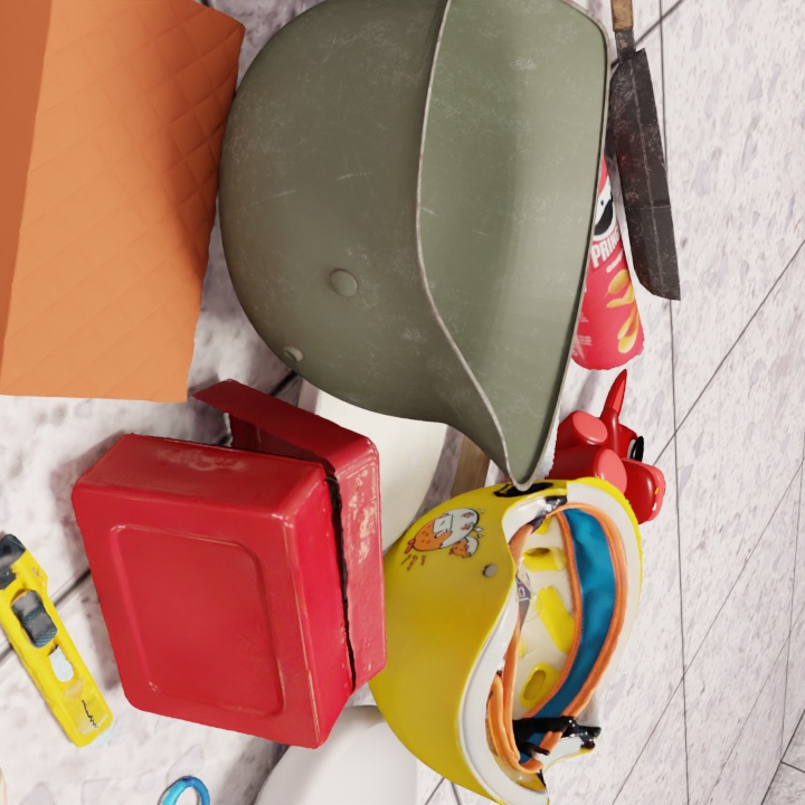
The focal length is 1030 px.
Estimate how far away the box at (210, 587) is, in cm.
53.4
